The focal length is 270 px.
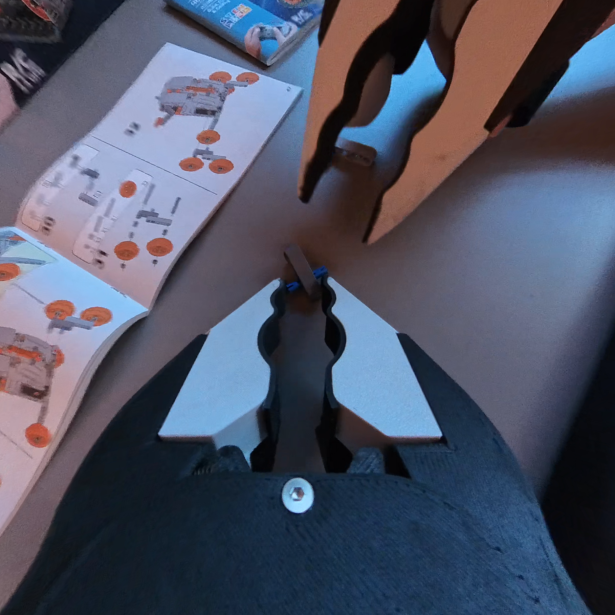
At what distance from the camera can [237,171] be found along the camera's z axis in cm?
17.9

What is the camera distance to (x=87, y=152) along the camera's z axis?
7.55 inches

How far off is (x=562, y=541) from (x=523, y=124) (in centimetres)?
19.9

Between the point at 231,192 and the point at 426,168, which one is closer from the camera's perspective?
the point at 426,168

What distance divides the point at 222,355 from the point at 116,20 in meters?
0.326

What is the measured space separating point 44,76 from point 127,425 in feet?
1.021

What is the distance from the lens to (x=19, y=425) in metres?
0.147

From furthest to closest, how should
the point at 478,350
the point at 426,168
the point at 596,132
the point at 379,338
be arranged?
the point at 596,132 → the point at 478,350 → the point at 426,168 → the point at 379,338

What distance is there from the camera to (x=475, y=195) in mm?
160

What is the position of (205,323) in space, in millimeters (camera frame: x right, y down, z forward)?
(-59, 10, 158)

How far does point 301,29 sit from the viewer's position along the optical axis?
0.660 feet

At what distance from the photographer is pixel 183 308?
0.161 m

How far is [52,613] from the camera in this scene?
38 millimetres

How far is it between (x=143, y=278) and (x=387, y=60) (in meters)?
0.173

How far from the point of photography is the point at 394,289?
15.1 centimetres

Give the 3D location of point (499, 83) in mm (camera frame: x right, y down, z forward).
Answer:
(68, -79, 96)

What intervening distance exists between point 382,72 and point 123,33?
23.7 cm

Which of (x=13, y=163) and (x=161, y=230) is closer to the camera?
(x=161, y=230)

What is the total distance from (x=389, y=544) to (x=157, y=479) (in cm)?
4.6

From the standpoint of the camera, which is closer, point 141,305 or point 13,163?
point 141,305

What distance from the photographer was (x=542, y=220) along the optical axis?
0.152 metres

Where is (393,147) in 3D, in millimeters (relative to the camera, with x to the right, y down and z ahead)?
(55, -102, 174)

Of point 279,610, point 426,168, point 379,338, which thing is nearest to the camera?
point 279,610
